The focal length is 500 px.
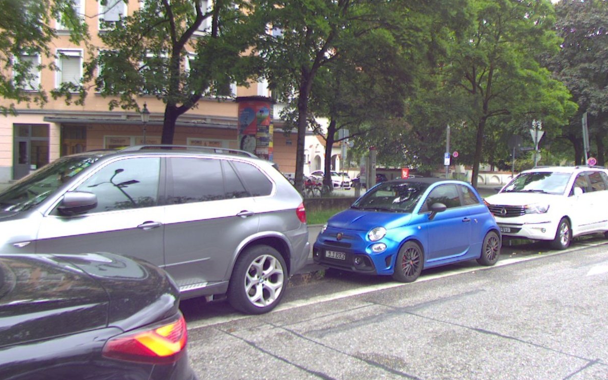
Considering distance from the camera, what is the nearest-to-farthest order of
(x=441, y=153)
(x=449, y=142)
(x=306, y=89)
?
(x=306, y=89)
(x=449, y=142)
(x=441, y=153)

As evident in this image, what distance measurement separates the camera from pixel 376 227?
7203 millimetres

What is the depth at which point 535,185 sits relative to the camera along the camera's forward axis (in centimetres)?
1282

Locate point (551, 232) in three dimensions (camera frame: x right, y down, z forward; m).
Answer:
(5.20, 0.86, 10.57)

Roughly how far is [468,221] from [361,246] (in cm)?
218

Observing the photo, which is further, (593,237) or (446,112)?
(446,112)

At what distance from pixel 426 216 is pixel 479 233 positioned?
1443 millimetres

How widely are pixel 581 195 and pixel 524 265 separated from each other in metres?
3.80

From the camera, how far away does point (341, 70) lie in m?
14.6

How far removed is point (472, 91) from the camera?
2273 centimetres

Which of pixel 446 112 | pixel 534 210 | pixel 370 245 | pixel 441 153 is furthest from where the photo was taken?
pixel 441 153

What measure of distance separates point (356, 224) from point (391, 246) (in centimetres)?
63

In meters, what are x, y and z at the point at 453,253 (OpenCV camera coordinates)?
(2.37, 0.97, 8.03)

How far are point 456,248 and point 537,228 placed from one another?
3.61m

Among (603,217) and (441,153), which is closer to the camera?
(603,217)

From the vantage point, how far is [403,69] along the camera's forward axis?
1238cm

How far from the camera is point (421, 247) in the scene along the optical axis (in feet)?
24.3

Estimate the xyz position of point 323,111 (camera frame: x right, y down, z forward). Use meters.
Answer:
(0.63, -2.52, 16.67)

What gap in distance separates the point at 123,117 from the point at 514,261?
964 inches

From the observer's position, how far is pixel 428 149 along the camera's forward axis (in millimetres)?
46851

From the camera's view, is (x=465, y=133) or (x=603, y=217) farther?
(x=465, y=133)

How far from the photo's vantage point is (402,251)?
23.4 ft

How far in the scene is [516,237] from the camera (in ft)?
35.7
